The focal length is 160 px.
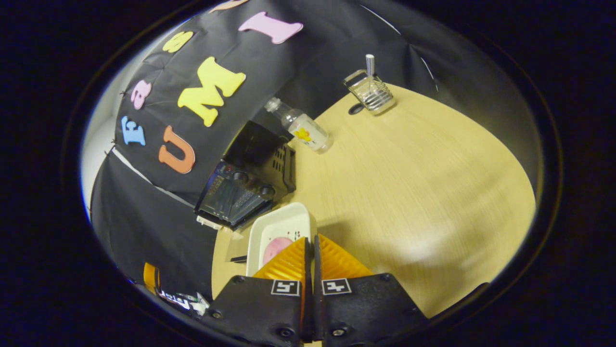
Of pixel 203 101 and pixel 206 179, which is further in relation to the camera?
pixel 206 179

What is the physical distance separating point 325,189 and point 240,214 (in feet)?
1.085

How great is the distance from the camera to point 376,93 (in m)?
0.265

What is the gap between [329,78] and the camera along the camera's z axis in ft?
1.742

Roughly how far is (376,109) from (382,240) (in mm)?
296

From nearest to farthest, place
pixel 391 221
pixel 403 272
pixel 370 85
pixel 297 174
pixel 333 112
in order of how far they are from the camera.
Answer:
pixel 403 272, pixel 391 221, pixel 370 85, pixel 297 174, pixel 333 112

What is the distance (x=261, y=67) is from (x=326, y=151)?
1.721ft

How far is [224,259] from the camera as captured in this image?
505mm

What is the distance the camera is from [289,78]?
52.4 centimetres

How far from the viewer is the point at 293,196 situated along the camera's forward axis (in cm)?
38.5

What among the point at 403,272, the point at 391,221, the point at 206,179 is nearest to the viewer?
the point at 403,272

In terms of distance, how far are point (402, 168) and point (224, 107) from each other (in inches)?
29.95

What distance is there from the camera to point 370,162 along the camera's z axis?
0.265 meters

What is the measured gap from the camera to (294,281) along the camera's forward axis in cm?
6.6

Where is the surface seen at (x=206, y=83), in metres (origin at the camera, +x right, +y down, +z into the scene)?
(-0.493, -0.514, 0.491)

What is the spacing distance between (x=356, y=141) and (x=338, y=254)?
0.281 meters

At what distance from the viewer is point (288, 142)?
2.033 ft

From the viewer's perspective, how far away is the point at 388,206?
0.194 metres

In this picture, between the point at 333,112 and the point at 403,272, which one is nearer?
the point at 403,272

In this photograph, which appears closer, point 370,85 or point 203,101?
point 370,85

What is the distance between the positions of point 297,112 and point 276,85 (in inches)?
14.55

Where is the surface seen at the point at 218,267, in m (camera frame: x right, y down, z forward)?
(-0.420, 0.485, 0.515)

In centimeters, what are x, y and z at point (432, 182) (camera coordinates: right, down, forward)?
(16.7, 0.8, 15.8)
